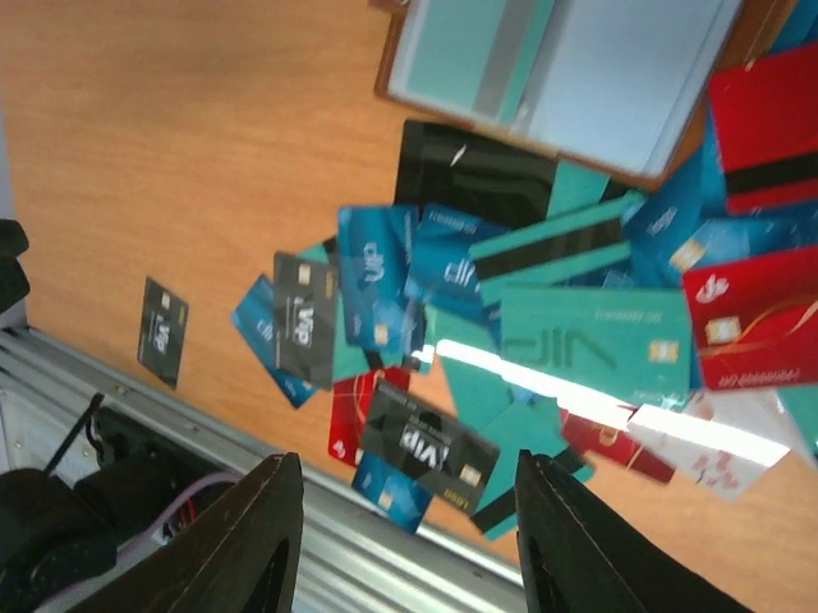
With x increasing rightward in the image, would sorting the list [the red card @ x=754, y=307, the blue card @ x=251, y=318] by descending x leave it unchanged?
Yes

Measuring in pixels up from the bottom edge of the photo, is the black VIP card @ x=418, y=439 at a greater height than the teal credit card @ x=617, y=344?
No

In the camera view, is neither 'the gripper is left of the red card @ x=754, y=307' nor 'the red card @ x=754, y=307 is right of the gripper' false?
Yes

Is the gripper's horizontal pixel coordinate larger or smaller than the teal credit card @ x=617, y=344's, when x is measured from the right edge of the camera image?
Larger

Splitting the picture with one vertical line so the black VIP card @ x=418, y=439 and the teal credit card @ x=617, y=344 land on different sides, which side gets the teal credit card @ x=617, y=344: right or left?
Right

Does the blue card @ x=251, y=318 fail to be farther from the lens than the red card @ x=754, y=307?
No

